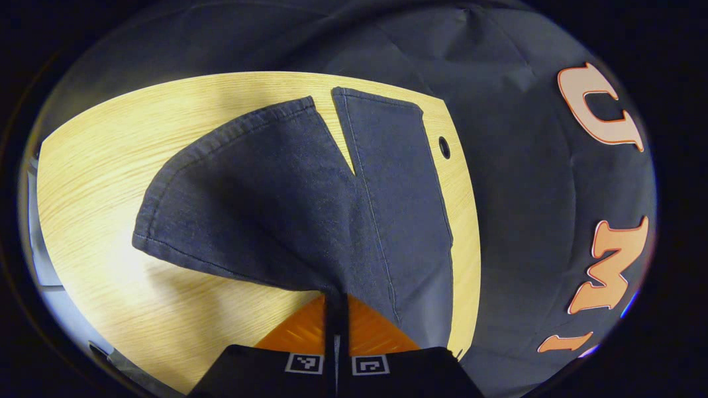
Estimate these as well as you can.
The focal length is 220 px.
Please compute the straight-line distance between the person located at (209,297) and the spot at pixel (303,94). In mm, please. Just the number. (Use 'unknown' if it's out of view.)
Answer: unknown
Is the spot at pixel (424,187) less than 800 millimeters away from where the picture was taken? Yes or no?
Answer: yes
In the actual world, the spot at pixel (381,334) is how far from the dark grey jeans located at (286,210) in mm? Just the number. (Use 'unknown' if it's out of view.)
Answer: 131
